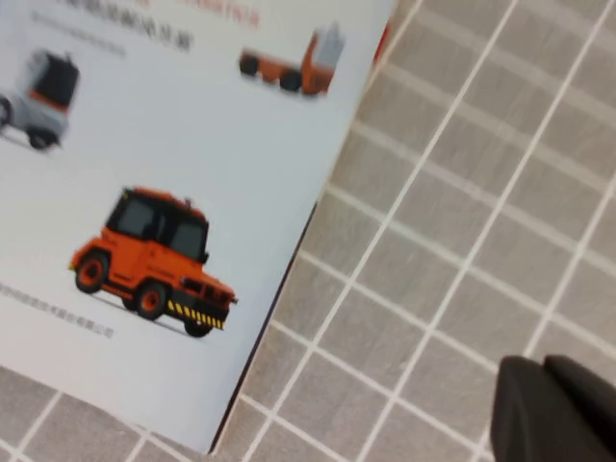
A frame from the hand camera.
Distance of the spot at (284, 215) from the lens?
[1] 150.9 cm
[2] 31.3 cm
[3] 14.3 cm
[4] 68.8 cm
2
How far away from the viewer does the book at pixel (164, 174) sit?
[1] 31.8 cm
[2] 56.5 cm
1
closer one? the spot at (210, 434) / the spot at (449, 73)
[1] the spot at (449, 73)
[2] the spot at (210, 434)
2
